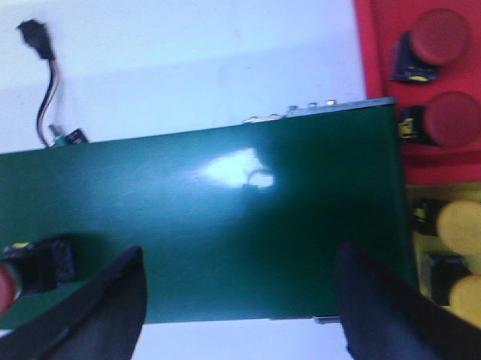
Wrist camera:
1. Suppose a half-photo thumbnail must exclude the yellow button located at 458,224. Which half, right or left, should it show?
left
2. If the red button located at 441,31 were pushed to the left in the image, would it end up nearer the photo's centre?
yes
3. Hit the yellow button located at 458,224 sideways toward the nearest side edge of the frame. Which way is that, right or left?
right
